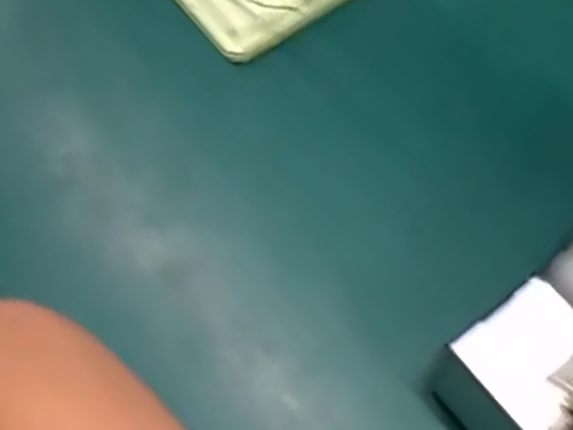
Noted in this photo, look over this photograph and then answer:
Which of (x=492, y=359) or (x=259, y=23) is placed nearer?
(x=492, y=359)

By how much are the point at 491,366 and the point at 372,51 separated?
22.9cm

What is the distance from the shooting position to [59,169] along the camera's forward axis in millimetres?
994

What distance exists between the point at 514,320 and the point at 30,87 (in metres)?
0.727

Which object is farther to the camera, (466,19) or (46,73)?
(46,73)

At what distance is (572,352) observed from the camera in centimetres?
33.9

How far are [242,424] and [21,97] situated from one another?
0.631m

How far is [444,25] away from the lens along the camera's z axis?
1.622 ft

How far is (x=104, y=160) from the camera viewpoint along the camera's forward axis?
1072mm

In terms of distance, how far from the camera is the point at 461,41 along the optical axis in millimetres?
493

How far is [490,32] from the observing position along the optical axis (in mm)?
493

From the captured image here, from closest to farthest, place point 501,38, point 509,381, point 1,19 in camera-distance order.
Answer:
point 509,381, point 501,38, point 1,19

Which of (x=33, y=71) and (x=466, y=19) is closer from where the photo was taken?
(x=466, y=19)

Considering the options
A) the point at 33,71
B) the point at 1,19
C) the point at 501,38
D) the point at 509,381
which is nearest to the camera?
the point at 509,381

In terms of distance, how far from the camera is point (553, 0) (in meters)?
0.506

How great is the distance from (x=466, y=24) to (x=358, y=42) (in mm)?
70

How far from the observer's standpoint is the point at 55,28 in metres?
0.862

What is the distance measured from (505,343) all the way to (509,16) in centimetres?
24.6

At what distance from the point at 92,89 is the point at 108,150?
0.315 ft

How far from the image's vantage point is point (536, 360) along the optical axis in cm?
33.8

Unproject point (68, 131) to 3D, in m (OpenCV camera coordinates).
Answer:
(-0.286, -0.110, 0.984)

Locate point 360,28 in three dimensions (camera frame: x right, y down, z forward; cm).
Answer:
(4.8, -12.2, 49.6)

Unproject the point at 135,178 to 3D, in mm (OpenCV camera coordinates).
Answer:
(-217, -53, 1092)
